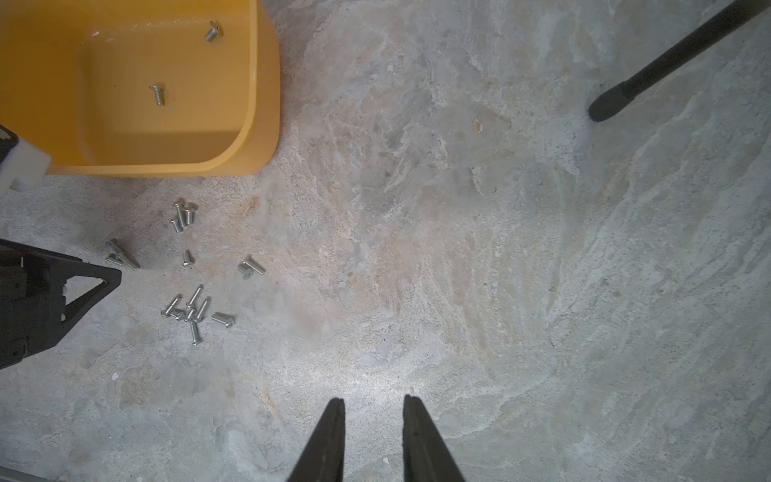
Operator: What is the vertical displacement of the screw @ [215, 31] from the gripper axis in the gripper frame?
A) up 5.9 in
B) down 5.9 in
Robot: A) up 5.9 in
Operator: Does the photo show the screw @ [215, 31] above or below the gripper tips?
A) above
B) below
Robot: A) above
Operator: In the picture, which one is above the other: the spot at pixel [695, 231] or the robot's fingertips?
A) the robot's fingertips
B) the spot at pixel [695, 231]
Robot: B) the spot at pixel [695, 231]
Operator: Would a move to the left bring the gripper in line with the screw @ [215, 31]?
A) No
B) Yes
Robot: B) Yes
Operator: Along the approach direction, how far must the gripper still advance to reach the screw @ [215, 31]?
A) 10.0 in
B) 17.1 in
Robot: A) 10.0 in
